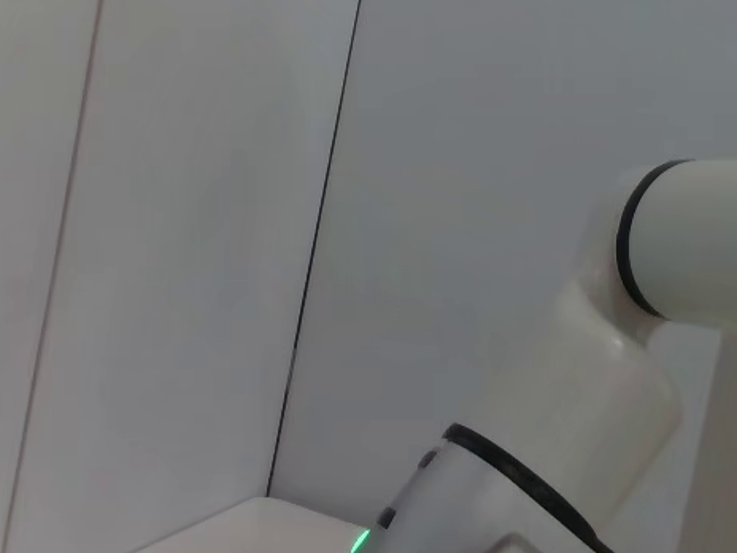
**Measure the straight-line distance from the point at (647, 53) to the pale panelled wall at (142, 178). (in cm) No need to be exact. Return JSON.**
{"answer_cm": 48}

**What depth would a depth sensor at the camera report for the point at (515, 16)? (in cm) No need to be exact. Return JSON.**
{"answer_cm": 92}

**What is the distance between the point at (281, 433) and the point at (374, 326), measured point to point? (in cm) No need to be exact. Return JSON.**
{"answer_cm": 15}

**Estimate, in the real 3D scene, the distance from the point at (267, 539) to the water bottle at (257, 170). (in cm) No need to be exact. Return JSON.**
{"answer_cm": null}

